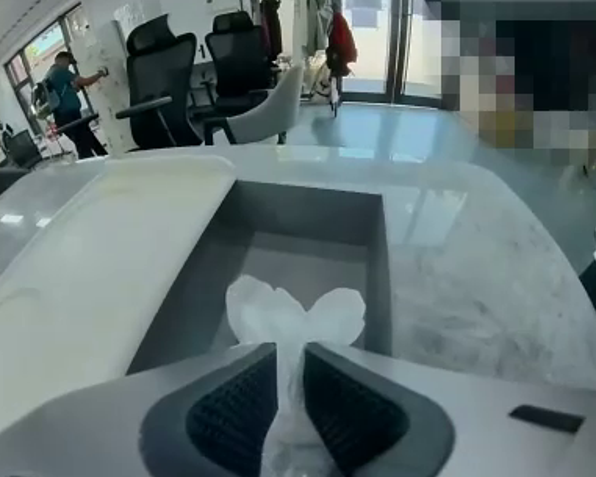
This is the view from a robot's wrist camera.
- What is the distance between the camera and the spot at (485,180)?
- 27.9 cm
- Check whether the distance from the camera to the open grey box at (316,241) is below 50 cm.
- yes
- Give me the range from the camera to the spot at (294,99).
- 87.4 cm
- Which one is closer to the lens, the spot at (404,160) or the spot at (477,132), in this image?
- the spot at (404,160)
- Figure out whether the spot at (216,291) or the spot at (423,47) is nearer the camera.
- the spot at (216,291)
- How much distance lies between the open grey box at (316,241) and the spot at (216,291), point to point?
- 9.1 cm
- I'd like to know the distance between the spot at (423,47) and the spot at (404,160).
- 323.3 cm
